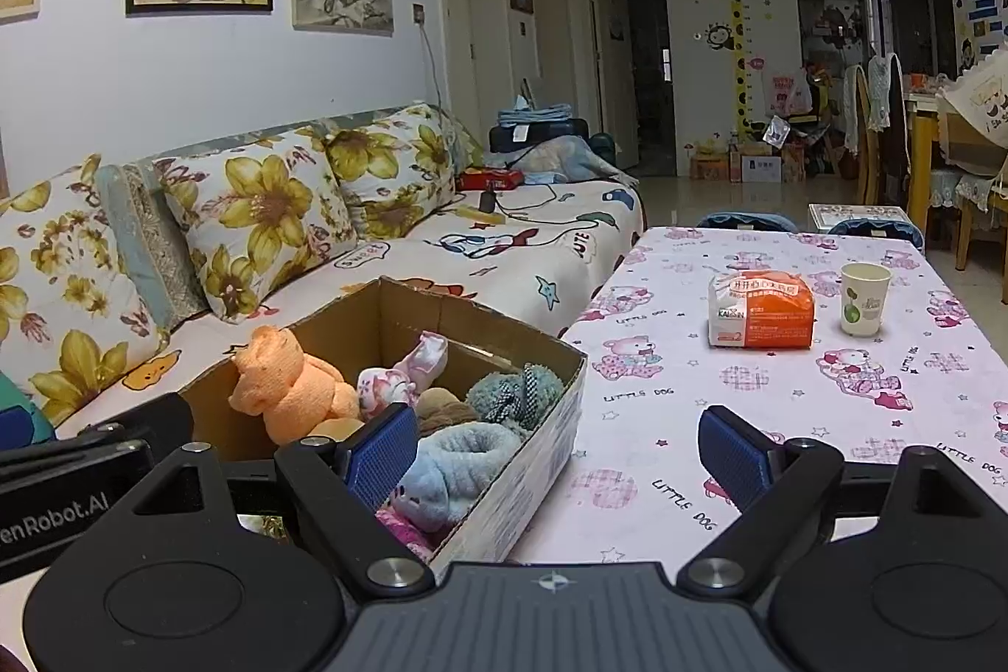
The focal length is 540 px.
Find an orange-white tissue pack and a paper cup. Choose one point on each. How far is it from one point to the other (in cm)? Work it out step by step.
Orange-white tissue pack: pixel (755, 308), depth ≈ 45.2 cm
Paper cup: pixel (866, 281), depth ≈ 44.8 cm
Gap across the image ≈ 11.6 cm
Depth gap = 45.2 − 44.8 = 0.4 cm
Straight-line distance = √(gap across the image² + depth gap²) = √(11.6² + 0.4²) = 11.6 cm
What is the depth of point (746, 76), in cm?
324.3
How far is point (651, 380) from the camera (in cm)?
45.3
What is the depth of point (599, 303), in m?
0.63
